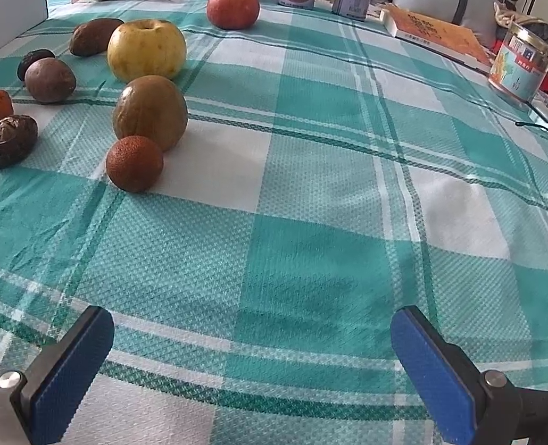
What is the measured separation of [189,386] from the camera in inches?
4.48

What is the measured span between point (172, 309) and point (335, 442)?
0.291 feet

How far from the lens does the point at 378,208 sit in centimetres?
19.3

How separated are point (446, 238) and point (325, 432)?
0.14 metres

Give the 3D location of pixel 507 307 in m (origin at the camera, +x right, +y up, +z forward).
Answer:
(0.144, -0.053, 0.159)

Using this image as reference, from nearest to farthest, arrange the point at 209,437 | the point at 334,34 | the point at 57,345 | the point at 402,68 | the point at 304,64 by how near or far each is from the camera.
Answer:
the point at 57,345, the point at 209,437, the point at 304,64, the point at 402,68, the point at 334,34

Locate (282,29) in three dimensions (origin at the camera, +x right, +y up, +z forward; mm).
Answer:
(16, 256, 382)

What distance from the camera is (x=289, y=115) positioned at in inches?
9.52

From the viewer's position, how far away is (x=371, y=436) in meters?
0.11

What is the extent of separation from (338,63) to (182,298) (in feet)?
1.00

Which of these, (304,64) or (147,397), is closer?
(147,397)

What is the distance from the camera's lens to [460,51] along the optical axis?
0.45 metres

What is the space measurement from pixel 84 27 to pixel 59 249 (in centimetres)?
25.7

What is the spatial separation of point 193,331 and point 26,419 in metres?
0.08

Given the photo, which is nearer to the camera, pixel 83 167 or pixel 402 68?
pixel 83 167

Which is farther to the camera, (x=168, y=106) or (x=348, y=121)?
(x=348, y=121)

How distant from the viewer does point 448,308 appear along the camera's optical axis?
15.4cm

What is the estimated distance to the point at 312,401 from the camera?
118 mm

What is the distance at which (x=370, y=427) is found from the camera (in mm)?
112

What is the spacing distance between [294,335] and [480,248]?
0.465 ft

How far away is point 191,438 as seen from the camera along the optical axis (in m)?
0.10

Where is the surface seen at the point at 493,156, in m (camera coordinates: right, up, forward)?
(0.220, 0.064, 0.268)

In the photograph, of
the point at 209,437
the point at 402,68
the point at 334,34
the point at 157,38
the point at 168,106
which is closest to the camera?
the point at 209,437
